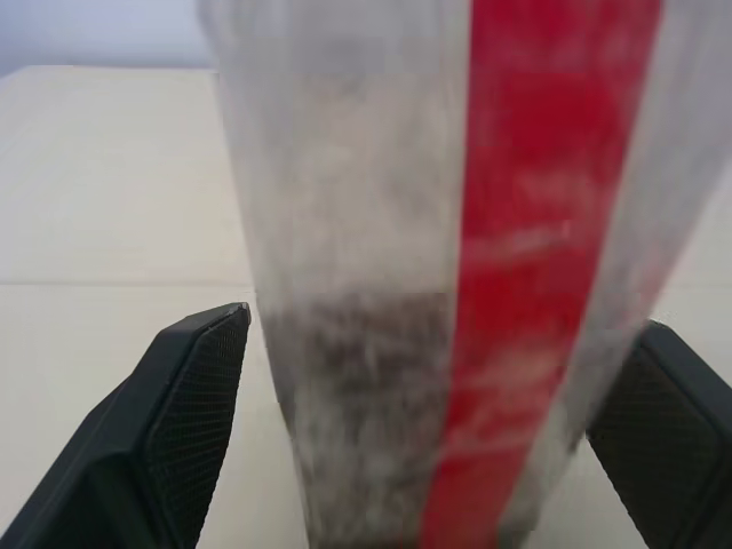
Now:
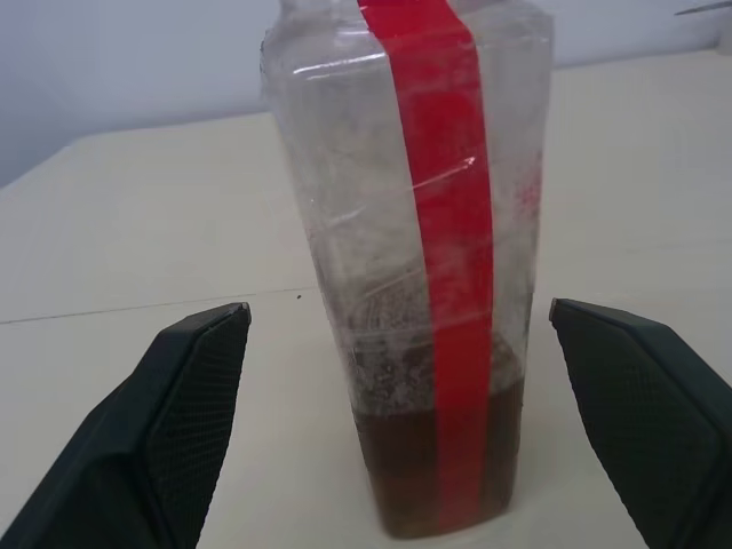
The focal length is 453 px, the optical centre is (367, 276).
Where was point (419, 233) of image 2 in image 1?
moved
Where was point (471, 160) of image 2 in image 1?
moved
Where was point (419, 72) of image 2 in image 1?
moved
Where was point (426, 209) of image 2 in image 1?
moved
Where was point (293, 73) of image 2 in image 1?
moved
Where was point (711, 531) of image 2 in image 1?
on the gripper
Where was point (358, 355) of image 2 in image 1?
moved
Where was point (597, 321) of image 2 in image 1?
on the gripper
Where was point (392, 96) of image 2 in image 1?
moved
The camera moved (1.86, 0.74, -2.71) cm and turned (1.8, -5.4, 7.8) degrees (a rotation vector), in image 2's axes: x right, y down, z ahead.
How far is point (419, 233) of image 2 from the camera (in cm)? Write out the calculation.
Match in image 1: it moved, so can't triangulate
Depth by eye ~ 8.2 cm
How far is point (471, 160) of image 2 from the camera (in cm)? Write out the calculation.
Match in image 1: it moved, so can't triangulate
Depth by eye ~ 7.7 cm
